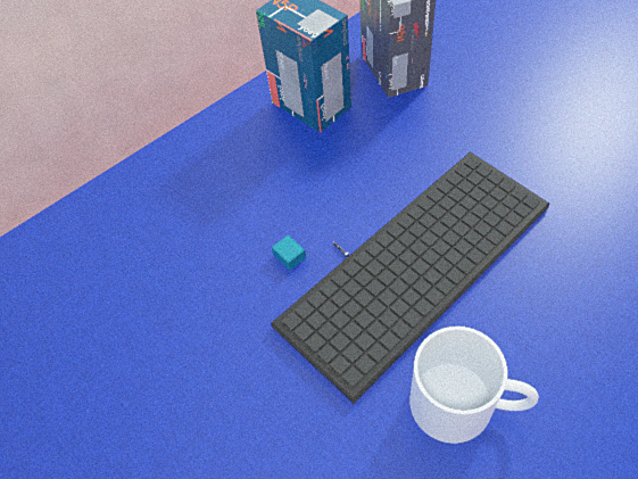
Camera distance of the mug @ (461, 385)?
Answer:
About 64.7 cm.
Has the block @ (289, 252) got more than 60 cm of space between it and the camera? (Y/N)
Answer:
Y
The box @ (396, 26) — depth?
Answer:
Around 81.2 cm.
Looking at this photo, is the spot at pixel (125, 332) farther from the camera than the spot at pixel (383, 79)? (Y/N)
Answer:
N
Camera distance of the spot at pixel (301, 59)?
Answer:
It's 78.9 cm away.
Now find how far the spot at pixel (125, 332) is from the spot at pixel (383, 79).
Answer:
~49.5 cm
